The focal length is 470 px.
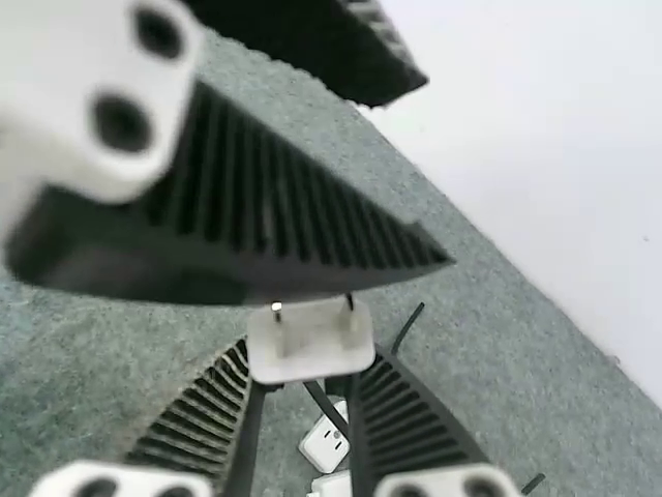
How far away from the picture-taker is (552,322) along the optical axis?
525mm

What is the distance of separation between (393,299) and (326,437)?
0.150 m

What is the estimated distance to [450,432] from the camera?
0.284ft

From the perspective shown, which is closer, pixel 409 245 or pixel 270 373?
pixel 409 245

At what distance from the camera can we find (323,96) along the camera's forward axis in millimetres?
549

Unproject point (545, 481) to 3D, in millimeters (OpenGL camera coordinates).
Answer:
(188, -214, -431)

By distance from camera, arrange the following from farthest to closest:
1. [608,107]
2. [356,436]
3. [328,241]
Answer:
[608,107]
[356,436]
[328,241]

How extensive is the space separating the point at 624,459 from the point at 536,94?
37.7 centimetres

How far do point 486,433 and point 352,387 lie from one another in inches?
14.97

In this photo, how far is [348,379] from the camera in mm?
108

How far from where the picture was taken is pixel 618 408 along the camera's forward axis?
50.3 centimetres

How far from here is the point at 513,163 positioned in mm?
498

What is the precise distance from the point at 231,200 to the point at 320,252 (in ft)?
0.047

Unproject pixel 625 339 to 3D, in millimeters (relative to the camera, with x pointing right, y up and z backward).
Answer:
(327, -104, -540)

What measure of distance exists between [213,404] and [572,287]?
1.764ft

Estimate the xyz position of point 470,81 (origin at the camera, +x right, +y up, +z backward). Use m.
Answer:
(0.131, 0.170, -0.476)

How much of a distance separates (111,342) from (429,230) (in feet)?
1.088

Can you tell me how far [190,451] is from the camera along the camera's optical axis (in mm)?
81

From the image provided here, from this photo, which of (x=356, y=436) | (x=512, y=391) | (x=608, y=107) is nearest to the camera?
(x=356, y=436)

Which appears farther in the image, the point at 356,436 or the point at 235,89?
the point at 235,89

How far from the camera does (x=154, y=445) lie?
8.0cm

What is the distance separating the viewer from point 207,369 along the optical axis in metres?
0.101
